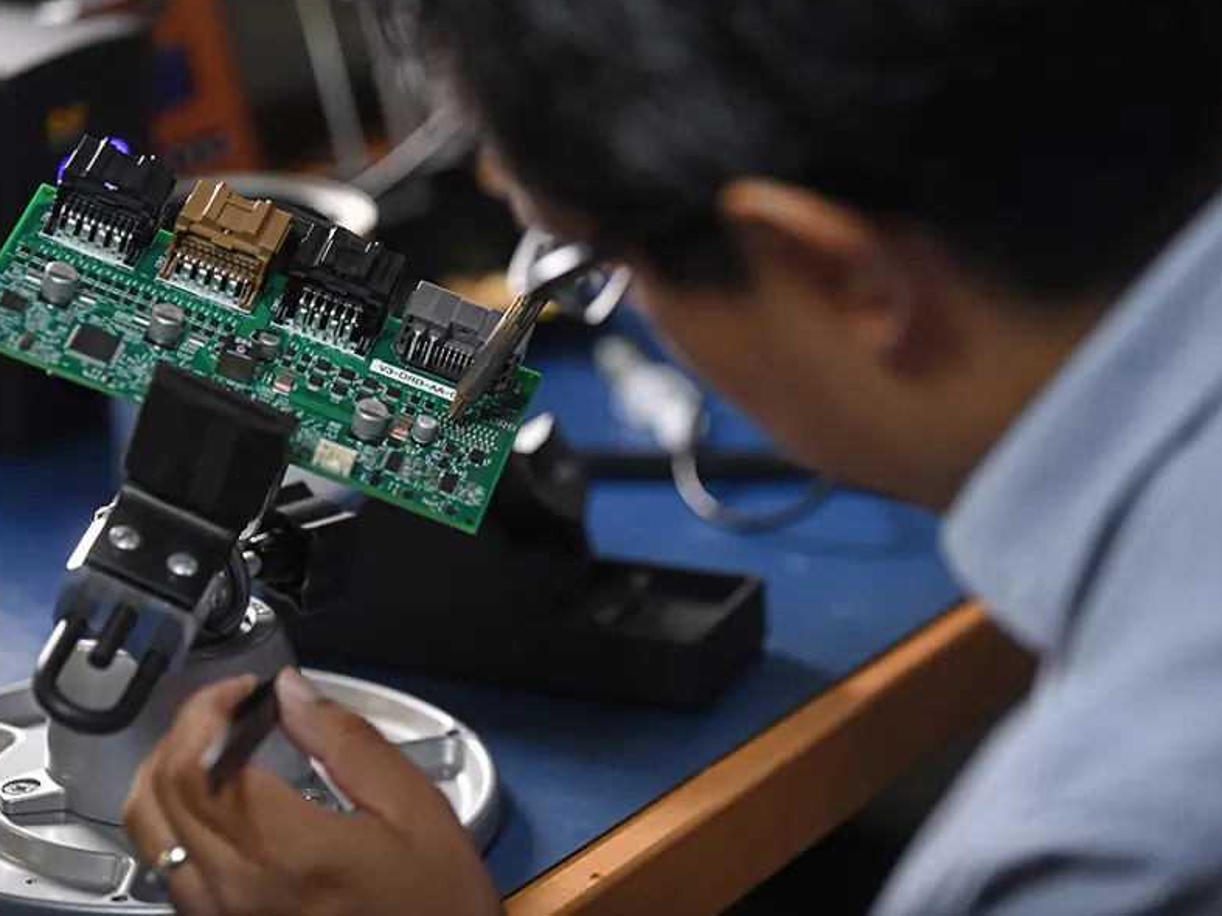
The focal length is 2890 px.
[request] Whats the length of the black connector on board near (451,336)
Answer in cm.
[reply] 3.6 cm
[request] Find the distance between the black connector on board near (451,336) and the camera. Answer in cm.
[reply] 79.4 cm
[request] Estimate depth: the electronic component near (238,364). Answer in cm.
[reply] 79.5 cm
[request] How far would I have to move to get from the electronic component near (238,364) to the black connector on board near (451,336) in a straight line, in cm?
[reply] 5.9 cm
